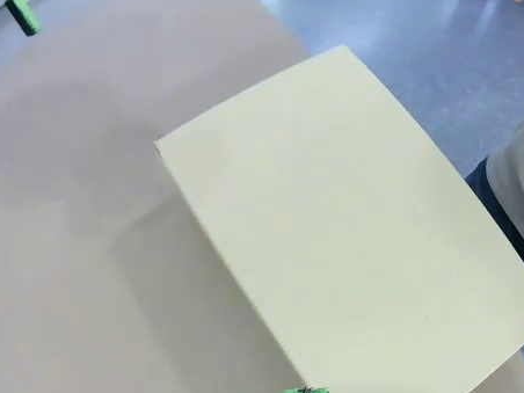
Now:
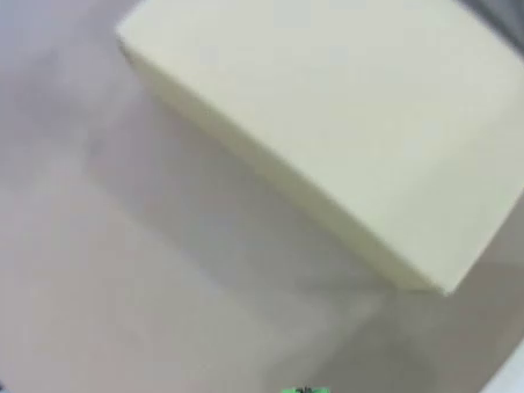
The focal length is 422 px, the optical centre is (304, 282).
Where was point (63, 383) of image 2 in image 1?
out of view
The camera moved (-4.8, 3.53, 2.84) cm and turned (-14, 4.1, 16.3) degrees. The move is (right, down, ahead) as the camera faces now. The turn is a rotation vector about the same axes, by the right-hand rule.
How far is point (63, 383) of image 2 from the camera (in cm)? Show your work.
Same point in image 1: out of view, so can't triangulate
Depth by eye ≈ 43.2 cm
